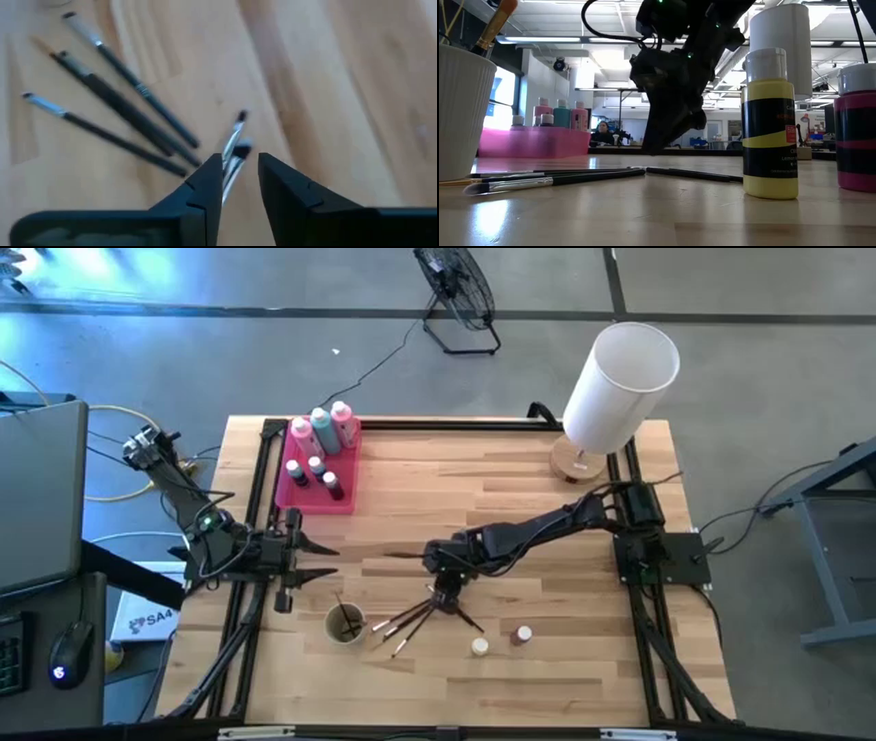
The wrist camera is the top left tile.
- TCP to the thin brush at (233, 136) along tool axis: 2.4 centimeters
